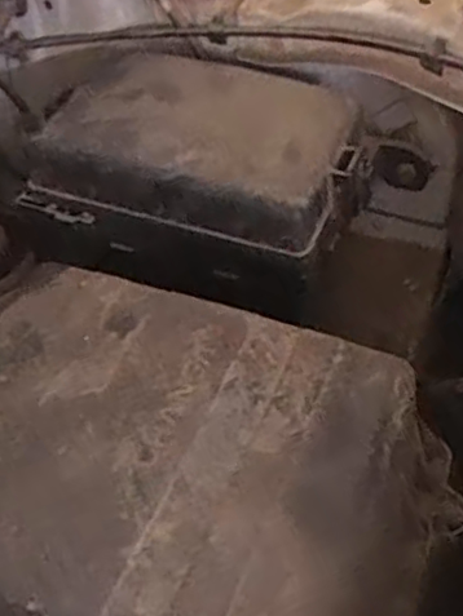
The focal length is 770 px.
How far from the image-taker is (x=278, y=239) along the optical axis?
0.42m

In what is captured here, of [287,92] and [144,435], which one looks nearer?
[144,435]

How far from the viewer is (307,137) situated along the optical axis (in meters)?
0.44

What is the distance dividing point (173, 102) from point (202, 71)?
0.118ft

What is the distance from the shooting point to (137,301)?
0.39 m

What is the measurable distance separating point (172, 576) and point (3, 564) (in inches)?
2.55

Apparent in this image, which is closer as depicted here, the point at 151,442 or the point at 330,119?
the point at 151,442

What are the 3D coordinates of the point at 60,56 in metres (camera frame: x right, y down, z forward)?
(-0.119, -0.176, 0.552)

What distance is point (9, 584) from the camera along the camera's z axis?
0.29m

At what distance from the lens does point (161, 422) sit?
0.34m

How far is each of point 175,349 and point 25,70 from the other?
0.30 m

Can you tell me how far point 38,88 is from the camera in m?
0.56

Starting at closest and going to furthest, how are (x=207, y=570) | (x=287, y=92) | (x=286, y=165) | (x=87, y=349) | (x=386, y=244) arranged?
1. (x=207, y=570)
2. (x=87, y=349)
3. (x=286, y=165)
4. (x=287, y=92)
5. (x=386, y=244)

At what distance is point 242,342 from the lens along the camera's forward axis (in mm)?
362

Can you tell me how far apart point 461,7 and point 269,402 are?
0.827ft

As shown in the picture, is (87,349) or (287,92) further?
(287,92)

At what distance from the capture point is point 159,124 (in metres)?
0.45

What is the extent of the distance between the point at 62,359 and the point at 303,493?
0.13 m

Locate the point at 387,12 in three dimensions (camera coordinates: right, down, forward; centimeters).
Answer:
(9.2, -17.3, 44.9)

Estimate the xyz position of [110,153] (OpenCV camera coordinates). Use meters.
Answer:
(-0.066, -0.085, 0.434)

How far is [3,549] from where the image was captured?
0.994ft

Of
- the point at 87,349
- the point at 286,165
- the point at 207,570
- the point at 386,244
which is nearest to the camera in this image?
the point at 207,570

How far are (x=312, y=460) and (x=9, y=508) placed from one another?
0.403 feet
